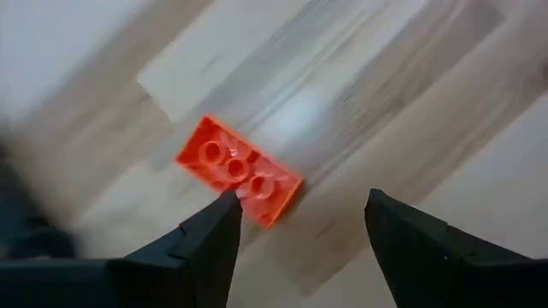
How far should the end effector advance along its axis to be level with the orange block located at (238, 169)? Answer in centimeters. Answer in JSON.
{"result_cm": 3.8}
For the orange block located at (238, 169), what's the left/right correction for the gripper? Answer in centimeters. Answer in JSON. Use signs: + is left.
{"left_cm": 3.0}
